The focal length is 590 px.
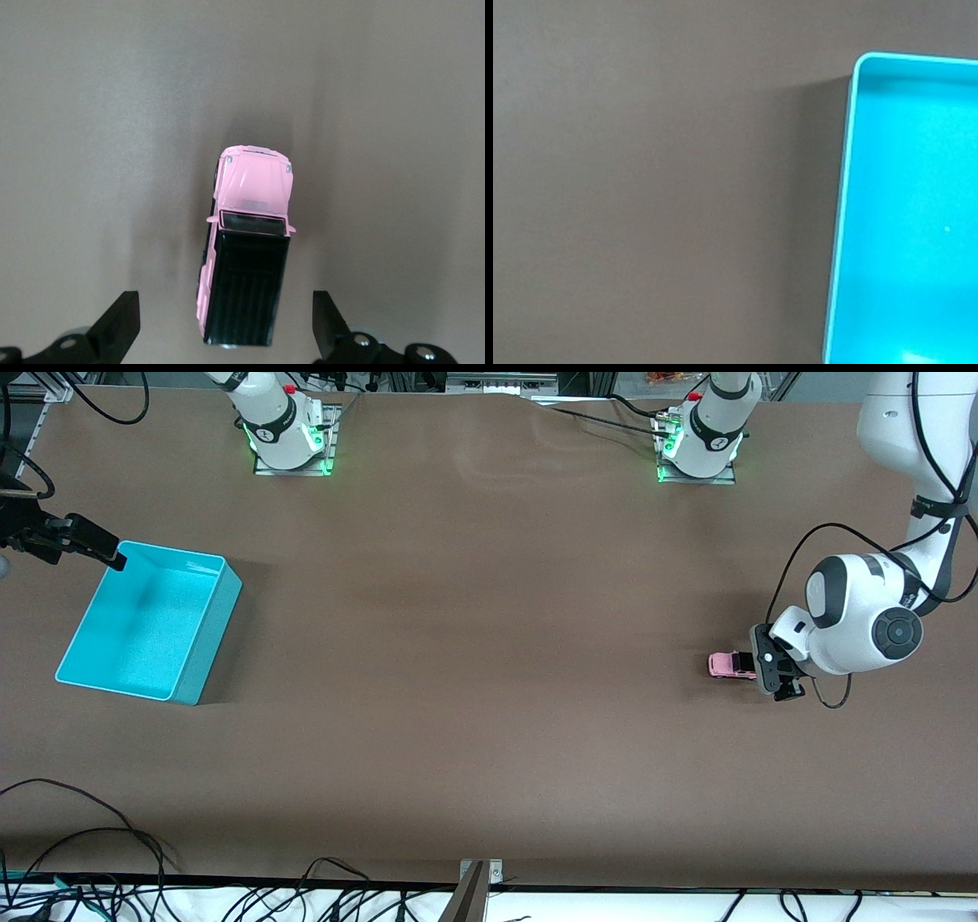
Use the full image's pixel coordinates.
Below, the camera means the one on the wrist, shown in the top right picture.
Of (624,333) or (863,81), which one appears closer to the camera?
(863,81)

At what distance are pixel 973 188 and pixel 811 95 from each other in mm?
186

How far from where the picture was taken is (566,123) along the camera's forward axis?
592 millimetres

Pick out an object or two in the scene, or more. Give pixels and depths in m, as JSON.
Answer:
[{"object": "turquoise rectangular bin", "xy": [876, 275], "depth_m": 0.589}]

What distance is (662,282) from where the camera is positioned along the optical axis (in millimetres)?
606

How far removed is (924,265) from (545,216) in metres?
0.390

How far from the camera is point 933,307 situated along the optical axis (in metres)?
0.589

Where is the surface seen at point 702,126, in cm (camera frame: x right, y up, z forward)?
(-3.2, 5.5, 58.3)

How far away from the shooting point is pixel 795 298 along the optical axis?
59.9 cm

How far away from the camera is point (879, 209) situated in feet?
1.904

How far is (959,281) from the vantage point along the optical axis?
0.584m

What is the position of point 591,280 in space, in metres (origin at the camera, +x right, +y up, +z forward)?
(-0.148, -0.102, 0.611)

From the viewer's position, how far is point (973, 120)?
562mm

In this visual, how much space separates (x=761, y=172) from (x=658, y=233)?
12.2 centimetres

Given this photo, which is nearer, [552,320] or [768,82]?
[768,82]

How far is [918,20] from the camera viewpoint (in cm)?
55.7

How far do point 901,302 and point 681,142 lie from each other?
0.909ft
